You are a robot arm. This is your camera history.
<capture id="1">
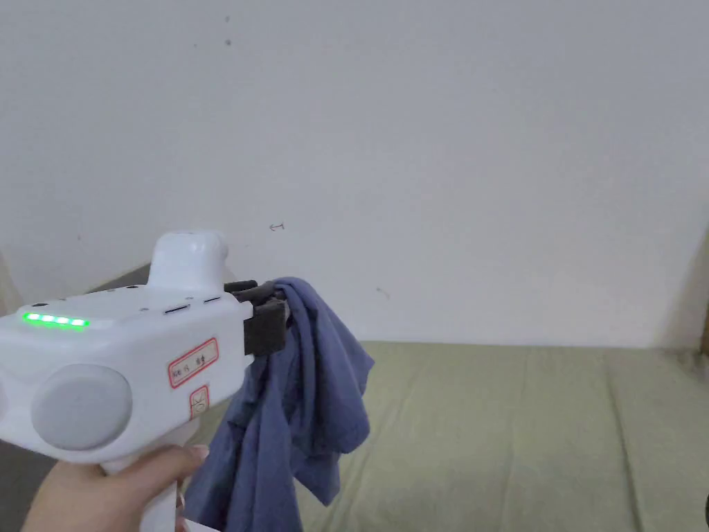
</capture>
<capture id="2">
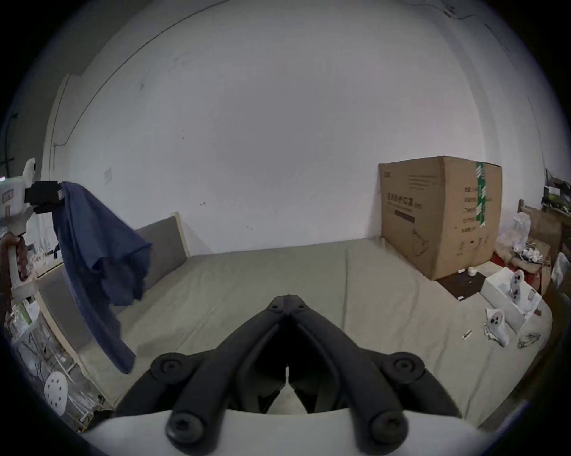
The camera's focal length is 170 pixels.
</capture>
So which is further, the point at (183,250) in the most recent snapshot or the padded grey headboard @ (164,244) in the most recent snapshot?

point at (183,250) in the most recent snapshot

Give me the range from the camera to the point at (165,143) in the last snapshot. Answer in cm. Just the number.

103.8

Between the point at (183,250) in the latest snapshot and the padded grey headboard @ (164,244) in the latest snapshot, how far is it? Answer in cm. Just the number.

20.6

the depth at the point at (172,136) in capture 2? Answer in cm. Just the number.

101.9

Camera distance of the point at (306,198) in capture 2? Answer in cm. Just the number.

107.7

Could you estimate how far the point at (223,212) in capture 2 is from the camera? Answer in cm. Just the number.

115.8

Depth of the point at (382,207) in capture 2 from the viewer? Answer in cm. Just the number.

102.6

